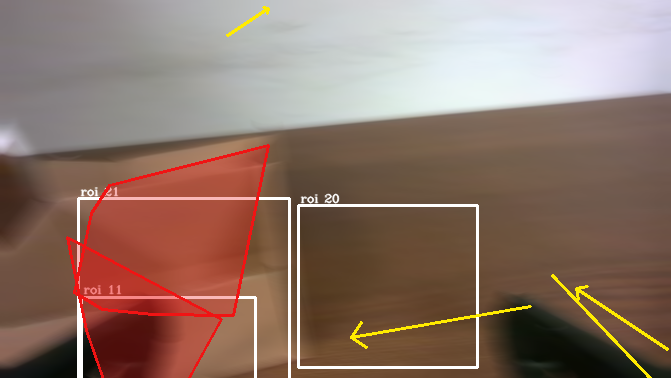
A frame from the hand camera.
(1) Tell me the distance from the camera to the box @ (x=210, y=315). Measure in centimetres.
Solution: 20.8 cm
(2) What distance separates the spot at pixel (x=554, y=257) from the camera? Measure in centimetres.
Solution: 32.4 cm
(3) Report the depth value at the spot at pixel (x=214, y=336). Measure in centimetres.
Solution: 21.9 cm
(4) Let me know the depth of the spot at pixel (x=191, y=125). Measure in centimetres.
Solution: 62.0 cm
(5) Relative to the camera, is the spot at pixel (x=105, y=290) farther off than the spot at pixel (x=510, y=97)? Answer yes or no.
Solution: No
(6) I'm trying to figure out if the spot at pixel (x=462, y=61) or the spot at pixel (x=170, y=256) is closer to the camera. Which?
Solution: The spot at pixel (x=170, y=256)
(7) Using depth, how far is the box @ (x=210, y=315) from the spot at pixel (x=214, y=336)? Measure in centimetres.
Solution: 2.1 cm
